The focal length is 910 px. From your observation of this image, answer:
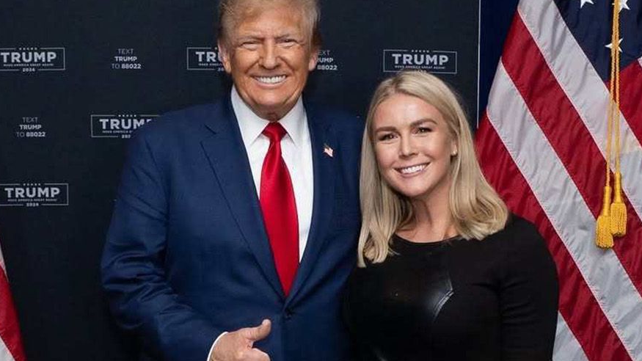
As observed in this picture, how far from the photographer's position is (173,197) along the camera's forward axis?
2.06 m

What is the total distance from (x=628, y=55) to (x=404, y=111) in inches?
39.8

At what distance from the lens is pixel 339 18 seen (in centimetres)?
270

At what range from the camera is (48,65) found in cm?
257

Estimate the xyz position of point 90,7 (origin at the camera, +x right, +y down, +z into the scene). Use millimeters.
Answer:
(-665, -501, 2583)

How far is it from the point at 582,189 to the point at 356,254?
88cm

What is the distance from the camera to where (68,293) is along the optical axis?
260 centimetres

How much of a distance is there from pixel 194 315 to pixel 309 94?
93 centimetres

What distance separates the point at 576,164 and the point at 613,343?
1.68 feet

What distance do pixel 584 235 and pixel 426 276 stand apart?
94cm

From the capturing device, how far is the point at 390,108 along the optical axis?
1.93 m

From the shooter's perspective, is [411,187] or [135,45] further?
[135,45]

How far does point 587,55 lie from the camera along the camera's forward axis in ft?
8.69

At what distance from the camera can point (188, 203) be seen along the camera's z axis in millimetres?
2043

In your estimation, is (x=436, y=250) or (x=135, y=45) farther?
(x=135, y=45)

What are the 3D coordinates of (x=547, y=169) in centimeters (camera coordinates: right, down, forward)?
(63, -3, 263)

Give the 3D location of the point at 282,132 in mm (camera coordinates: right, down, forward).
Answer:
(-90, -113, 2147)

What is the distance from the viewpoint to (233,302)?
203 cm

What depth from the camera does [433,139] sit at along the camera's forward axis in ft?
6.28

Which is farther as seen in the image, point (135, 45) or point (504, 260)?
point (135, 45)

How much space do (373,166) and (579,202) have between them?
86 cm
